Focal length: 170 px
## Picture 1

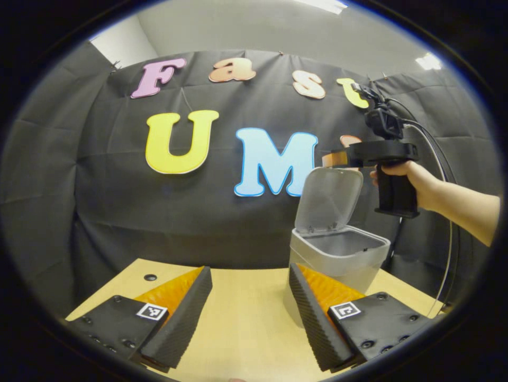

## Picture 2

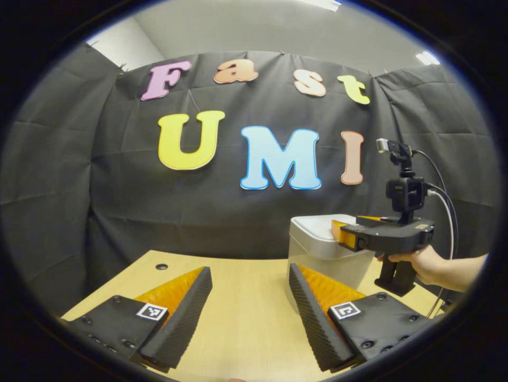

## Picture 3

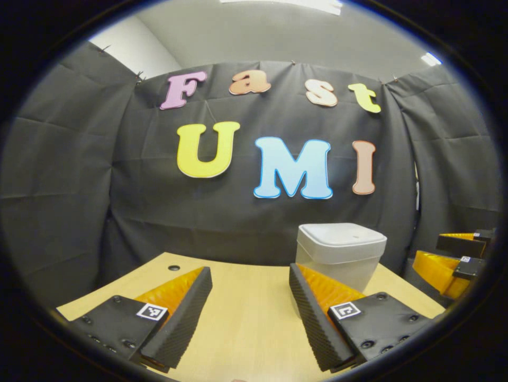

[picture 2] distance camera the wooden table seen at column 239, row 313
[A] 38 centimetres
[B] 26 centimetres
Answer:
A
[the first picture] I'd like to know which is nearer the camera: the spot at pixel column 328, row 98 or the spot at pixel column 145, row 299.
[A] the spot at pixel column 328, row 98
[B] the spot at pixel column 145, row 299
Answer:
B
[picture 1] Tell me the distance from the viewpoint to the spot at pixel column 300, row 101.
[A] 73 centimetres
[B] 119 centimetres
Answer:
A
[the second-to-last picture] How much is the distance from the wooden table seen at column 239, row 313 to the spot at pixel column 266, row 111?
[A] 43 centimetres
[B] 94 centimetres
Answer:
B
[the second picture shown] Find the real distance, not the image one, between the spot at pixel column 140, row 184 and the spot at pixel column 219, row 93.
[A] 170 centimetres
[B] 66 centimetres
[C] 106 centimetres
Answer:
B
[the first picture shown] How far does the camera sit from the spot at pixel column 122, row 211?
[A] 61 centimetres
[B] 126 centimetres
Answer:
A
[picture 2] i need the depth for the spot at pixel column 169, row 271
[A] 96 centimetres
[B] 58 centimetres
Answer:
B
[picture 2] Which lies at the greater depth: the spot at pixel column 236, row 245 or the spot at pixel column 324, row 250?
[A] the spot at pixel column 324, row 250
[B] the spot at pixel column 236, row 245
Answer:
B
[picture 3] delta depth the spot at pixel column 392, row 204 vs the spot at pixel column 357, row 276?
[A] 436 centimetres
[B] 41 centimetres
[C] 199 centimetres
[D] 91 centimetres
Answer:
B
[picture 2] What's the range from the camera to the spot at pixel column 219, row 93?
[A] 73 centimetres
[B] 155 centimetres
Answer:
A
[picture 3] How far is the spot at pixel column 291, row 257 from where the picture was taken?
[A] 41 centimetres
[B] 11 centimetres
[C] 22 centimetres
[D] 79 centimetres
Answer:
D
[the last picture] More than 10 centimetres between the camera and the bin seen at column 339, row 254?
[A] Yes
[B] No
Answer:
A
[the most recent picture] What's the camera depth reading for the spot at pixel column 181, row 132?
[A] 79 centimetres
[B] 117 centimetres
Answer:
A
